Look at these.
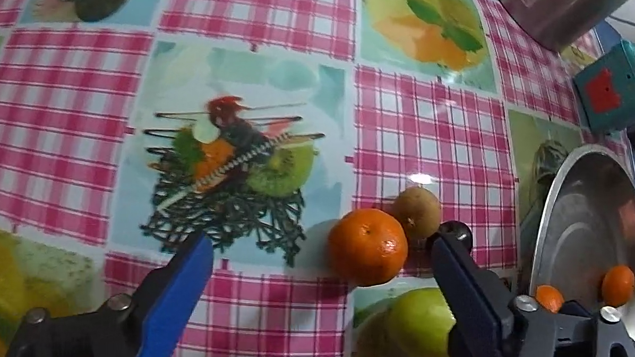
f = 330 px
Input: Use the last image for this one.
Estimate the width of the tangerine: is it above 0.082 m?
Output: no
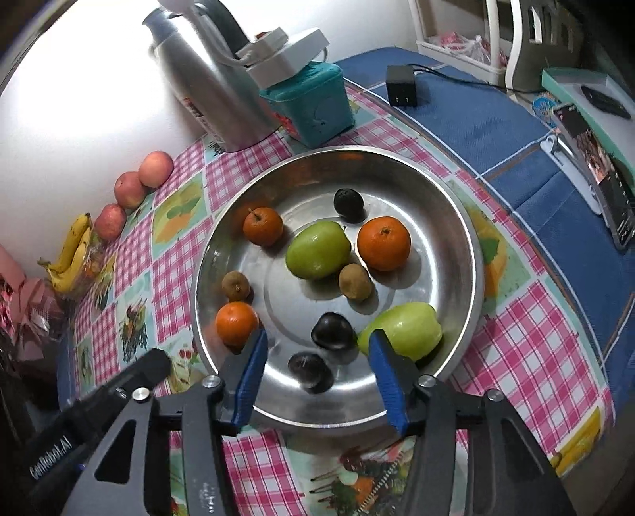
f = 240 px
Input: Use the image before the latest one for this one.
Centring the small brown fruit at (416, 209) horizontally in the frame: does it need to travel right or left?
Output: left
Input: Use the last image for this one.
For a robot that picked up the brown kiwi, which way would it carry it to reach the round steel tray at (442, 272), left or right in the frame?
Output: right
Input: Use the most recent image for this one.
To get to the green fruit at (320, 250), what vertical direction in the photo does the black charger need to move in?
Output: down
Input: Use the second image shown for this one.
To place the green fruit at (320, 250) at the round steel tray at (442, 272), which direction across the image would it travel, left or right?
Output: right
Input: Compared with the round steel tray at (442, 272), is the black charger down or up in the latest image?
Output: up
